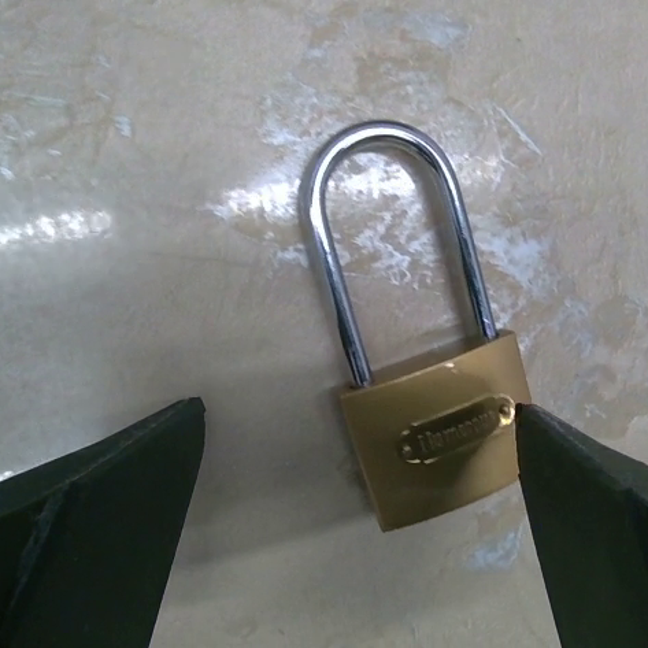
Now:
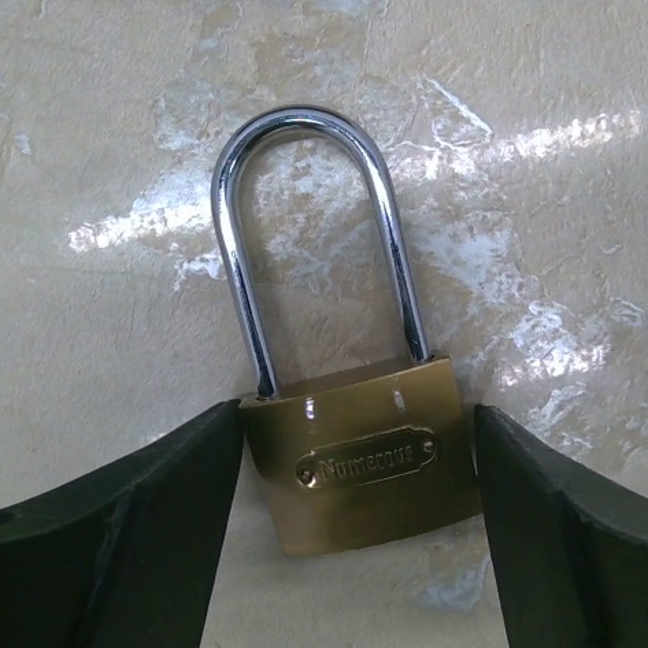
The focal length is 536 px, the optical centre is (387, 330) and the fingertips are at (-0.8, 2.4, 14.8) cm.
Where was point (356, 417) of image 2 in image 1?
[444, 392]
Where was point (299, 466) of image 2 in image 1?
[400, 442]
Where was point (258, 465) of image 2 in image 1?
[360, 444]
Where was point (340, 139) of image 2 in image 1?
[426, 153]
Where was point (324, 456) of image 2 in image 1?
[421, 430]
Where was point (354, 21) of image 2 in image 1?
[441, 51]
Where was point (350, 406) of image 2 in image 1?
[439, 382]
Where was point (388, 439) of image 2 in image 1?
[473, 407]
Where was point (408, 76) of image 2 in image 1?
[482, 103]
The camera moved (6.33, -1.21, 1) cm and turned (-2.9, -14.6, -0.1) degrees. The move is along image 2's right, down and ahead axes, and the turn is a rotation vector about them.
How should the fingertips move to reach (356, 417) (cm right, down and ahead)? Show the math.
In image 1: (444, 392)
Lens distortion: small
Corrected for the turn = (444, 392) rotated by (2.9, 14.6, 0.1) degrees = (589, 368)
Shift in x = 589 - 356 = 233 px
Pixels from centre = 589 - 387 = 202 px
Depth = (focal length × move right - pixels from centre × move ahead) / shift = (536 × 6.33 - 202 × 1) / 233 = (3392.88 - 202) / 233 = 3190.88 / 233 = 13.7 cm
Right of the camera = (x - centre x) × depth / focal length = (356 - 387) × 13.7 / 536 = -0.8 cm
Down from the camera = (y - centre y) × depth / focal length = (417 - 330) × 13.7 / 536 = 2.2 cm
Offset = (right, down, depth) - fingertips = (-0.8, 2.2, 13.7) - (-0.8, 2.4, 14.8) = (0.0, -0.2, -1.1) cm
Between the fingers? yes
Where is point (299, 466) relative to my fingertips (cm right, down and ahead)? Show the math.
In image 1: (400, 442)
Lens distortion: small
Corrected for the turn = (400, 442) rotated by (2.9, 14.6, 0.1) degrees = (540, 418)
Shift in x = 540 - 299 = 241 px
Pixels from centre = 540 - 387 = 153 px
Depth = (focal length × move right - pixels from centre × move ahead) / shift = (536 × 6.33 - 153 × 1) / 241 = (3392.88 - 153) / 241 = 3239.88 / 241 = 13.4 cm
Right of the camera = (x - centre x) × depth / focal length = (299 - 387) × 13.4 / 536 = -2.2 cm
Down from the camera = (y - centre y) × depth / focal length = (466 - 330) × 13.4 / 536 = 3.4 cm
Offset = (right, down, depth) - fingertips = (-2.2, 3.4, 13.4) - (-0.8, 2.4, 14.8) = (-1.4, 1.0, -1.4) cm
Between the fingers? yes
